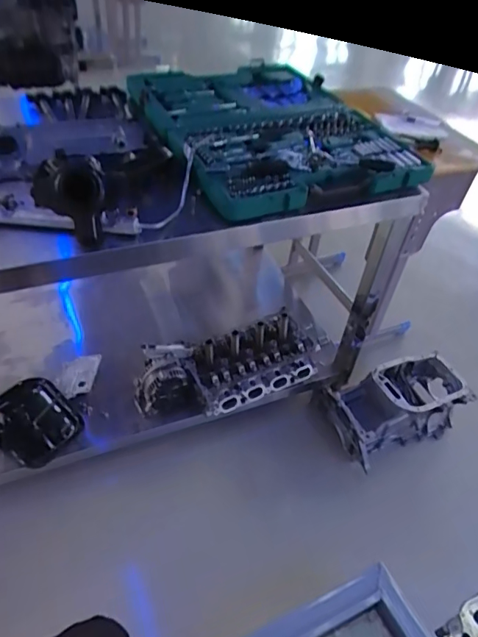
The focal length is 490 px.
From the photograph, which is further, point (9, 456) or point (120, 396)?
point (120, 396)

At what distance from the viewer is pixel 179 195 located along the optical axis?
102.5 centimetres

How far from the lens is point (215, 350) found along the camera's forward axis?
151.6cm

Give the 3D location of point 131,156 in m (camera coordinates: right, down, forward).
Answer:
(-0.227, -0.342, 1.040)

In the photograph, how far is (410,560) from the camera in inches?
61.36

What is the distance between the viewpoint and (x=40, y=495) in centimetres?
154.0

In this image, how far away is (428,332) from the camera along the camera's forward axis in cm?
170.6

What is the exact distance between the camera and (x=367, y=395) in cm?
154.0

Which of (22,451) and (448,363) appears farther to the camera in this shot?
(448,363)

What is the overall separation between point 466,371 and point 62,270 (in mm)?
1307

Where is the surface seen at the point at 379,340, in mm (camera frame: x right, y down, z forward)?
(522, 81, 1837)

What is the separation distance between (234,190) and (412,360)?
2.938 ft

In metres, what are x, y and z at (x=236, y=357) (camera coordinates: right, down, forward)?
(-0.008, 0.120, 1.509)

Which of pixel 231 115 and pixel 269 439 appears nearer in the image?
pixel 231 115

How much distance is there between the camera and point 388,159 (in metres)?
1.088

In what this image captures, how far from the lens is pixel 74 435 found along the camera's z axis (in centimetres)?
135.9

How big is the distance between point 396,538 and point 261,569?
0.441 meters

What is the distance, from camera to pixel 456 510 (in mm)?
1562

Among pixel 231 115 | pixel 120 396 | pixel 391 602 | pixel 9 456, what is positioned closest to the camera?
pixel 391 602

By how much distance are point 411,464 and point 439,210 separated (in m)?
0.791

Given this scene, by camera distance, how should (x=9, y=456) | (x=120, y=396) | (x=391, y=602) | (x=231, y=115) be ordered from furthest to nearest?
(x=120, y=396) → (x=9, y=456) → (x=231, y=115) → (x=391, y=602)

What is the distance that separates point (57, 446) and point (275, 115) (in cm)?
103.3

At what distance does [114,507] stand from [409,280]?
1.315 meters
